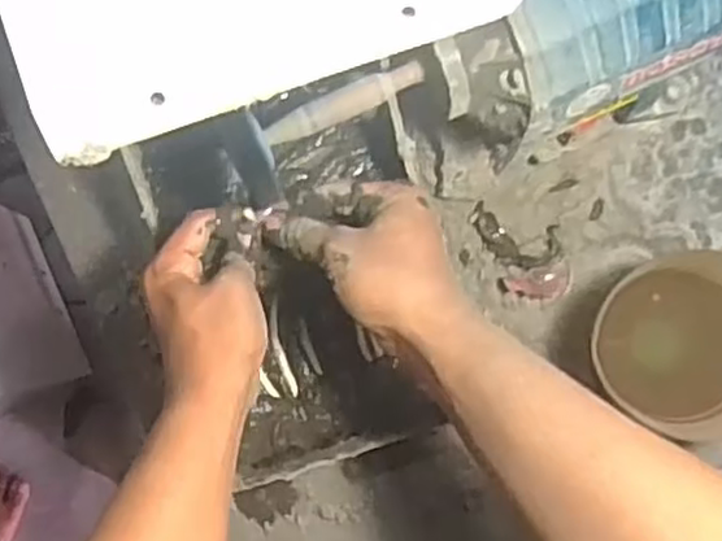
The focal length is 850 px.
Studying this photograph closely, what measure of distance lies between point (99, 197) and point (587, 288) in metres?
0.368

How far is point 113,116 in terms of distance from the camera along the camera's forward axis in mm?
322

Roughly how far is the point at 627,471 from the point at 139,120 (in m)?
0.263

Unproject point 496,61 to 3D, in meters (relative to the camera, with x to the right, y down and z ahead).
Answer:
(0.072, -0.116, 0.493)

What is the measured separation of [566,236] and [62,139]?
430 mm

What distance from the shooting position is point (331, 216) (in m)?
0.530

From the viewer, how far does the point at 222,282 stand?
1.599 ft

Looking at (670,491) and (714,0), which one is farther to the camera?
(714,0)

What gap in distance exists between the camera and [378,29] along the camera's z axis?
335mm

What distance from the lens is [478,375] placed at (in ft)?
1.472

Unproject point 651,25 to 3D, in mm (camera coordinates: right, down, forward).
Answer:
(151, -132, 493)

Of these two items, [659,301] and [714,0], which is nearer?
[714,0]

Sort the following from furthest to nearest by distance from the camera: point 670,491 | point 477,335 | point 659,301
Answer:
point 659,301 → point 477,335 → point 670,491

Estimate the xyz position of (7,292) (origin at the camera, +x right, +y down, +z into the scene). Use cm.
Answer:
(-54.2, 3.3, 122.5)

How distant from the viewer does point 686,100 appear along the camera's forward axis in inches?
25.81

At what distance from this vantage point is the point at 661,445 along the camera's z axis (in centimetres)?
41.8

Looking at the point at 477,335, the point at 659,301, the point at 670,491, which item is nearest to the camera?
the point at 670,491

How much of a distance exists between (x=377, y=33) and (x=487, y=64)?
0.175 m

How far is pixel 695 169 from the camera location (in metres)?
0.672

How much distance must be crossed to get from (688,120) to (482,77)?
9.28 inches

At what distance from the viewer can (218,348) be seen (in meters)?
0.475

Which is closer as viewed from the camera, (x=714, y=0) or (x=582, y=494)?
(x=582, y=494)

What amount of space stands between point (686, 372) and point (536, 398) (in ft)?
0.739
